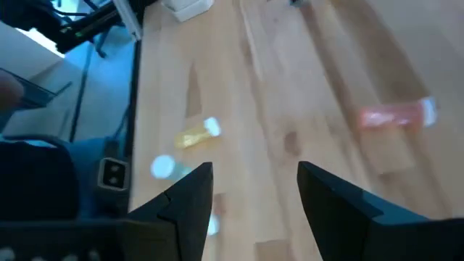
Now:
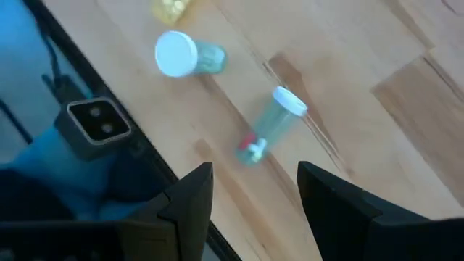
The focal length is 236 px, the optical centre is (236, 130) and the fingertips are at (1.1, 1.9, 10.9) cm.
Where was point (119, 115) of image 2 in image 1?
[124, 176]
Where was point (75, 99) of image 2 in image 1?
[111, 156]
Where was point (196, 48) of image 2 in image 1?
[172, 168]
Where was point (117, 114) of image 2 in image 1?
[123, 176]
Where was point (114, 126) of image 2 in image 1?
[117, 181]
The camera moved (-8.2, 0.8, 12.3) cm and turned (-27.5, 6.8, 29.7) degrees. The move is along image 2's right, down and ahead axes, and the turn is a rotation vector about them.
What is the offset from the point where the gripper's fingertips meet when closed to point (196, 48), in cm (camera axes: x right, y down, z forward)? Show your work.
Same point in image 1: (172, 168)
Lens distortion: small
With the camera's turn undone = (172, 168) rotated by (27.5, -6.8, -29.7) degrees = (140, 93)
Parallax in x = 140 - 196 = -56 px
Pixels from centre = 140 - 236 = -96 px
Depth = (focal length × move right - pixels from centre × move ahead) / parallax = (236 × (-8.2) - (-96) × 12.3) / (-56) = (-1935.2 - (-1180.8)) / (-56) = -754.4 / (-56) = 13.5 cm
Right of the camera = (x - centre x) × depth / focal length = (196 - 236) × 13.5 / 236 = -2.3 cm
Down from the camera = (y - centre y) × depth / focal length = (48 - 130) × 13.5 / 236 = -4.7 cm
From the fingertips = (right, down, depth) - fingertips = (-2.3, -4.7, 13.5) - (1.1, 1.9, 10.9) = (-3.4, -6.6, 2.6) cm
Between the fingers? no
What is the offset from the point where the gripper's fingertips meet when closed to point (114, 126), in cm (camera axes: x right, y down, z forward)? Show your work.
Same point in image 1: (117, 181)
Lens distortion: small
With the camera's turn undone = (117, 181) rotated by (27.5, -6.8, -29.7) degrees = (101, 132)
Parallax in x = 101 - 114 = -13 px
Pixels from centre = 101 - 236 = -135 px
Depth = (focal length × move right - pixels from centre × move ahead) / parallax = (236 × (-8.2) - (-135) × 12.3) / (-13) = (-1935.2 - (-1660.5)) / (-13) = -274.7 / (-13) = 21.1 cm
Right of the camera = (x - centre x) × depth / focal length = (114 - 236) × 21.1 / 236 = -10.9 cm
Down from the camera = (y - centre y) × depth / focal length = (126 - 130) × 21.1 / 236 = -0.4 cm
From the fingertips = (right, down, depth) - fingertips = (-10.9, -0.4, 21.1) - (1.1, 1.9, 10.9) = (-12.0, -2.3, 10.2) cm
Between the fingers? no
